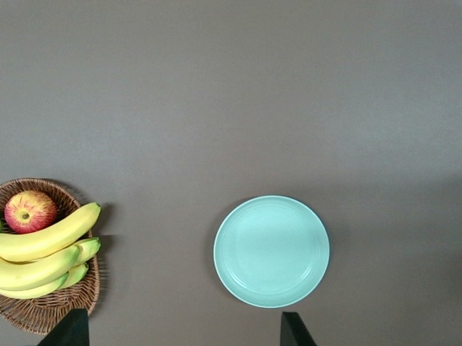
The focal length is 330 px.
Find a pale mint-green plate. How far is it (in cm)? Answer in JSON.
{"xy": [272, 240], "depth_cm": 58.1}
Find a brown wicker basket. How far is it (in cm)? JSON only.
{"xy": [35, 316], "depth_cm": 59.1}
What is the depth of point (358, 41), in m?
0.542
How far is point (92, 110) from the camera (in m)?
0.560
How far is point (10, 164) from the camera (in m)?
0.573
